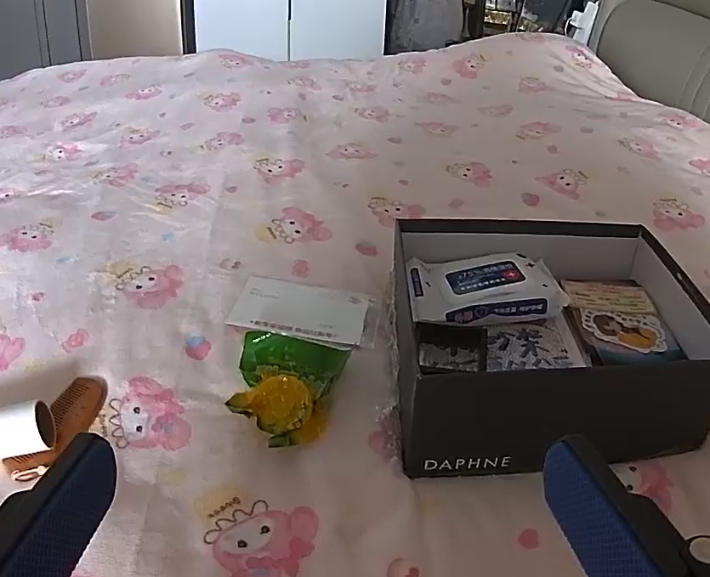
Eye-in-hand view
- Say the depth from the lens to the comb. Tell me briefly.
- It's 0.407 metres away.
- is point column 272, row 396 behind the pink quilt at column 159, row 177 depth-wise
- No.
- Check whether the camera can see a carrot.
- No.
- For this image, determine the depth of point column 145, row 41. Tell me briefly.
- 1.938 metres.
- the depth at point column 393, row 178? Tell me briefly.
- The camera is 0.817 metres from point column 393, row 178.
